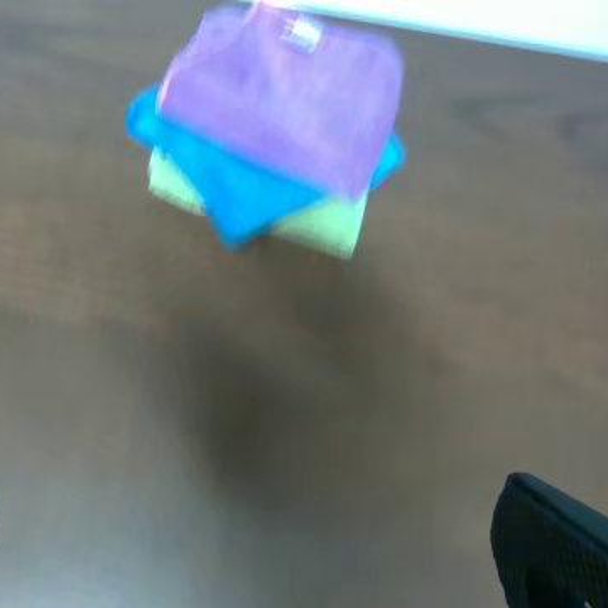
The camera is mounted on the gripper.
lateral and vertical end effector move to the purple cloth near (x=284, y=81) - right by 3.2 centimetres and up by 4.5 centimetres
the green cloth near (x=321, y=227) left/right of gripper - right
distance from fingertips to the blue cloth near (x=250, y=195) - 27.3 centimetres
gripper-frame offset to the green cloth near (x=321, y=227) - right by 5.9 centimetres, down by 4.7 centimetres and forward by 29.5 centimetres
